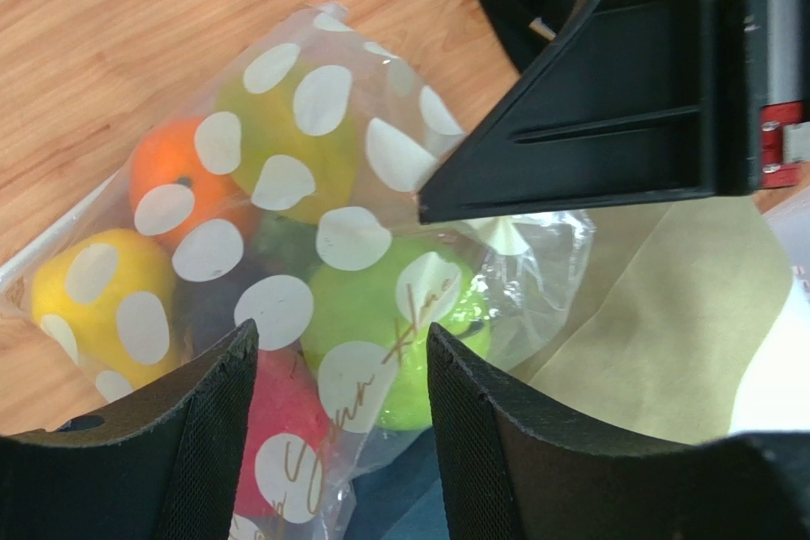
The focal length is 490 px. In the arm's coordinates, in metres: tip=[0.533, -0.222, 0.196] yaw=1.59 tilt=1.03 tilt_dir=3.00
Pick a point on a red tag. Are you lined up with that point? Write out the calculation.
Red tag: at (779, 127)
Spot straight below the gripper: (277, 338)
Offset right in the image ≈ 0.091 m
Offset up in the image ≈ 0.050 m
Image right, in the arm's axes = (cos(yaw), sin(yaw)) = (cos(1.59), sin(1.59)) = (-0.019, 1.000)
Image up, in the arm's axes = (-sin(yaw), cos(yaw)) = (-1.000, -0.019)
Move = offset right × image right + offset up × image up = 0.091 × (-0.019, 1.000) + 0.050 × (-1.000, -0.019) = (-0.052, 0.090) m
New position = tip + move = (0.533, -0.222) + (-0.052, 0.090) = (0.481, -0.132) m
Distance to move = √((-0.052)² + 0.090²) = 0.104 m
Lined up (within 0.02 m)? 0.104 ≥ 0.02, so no
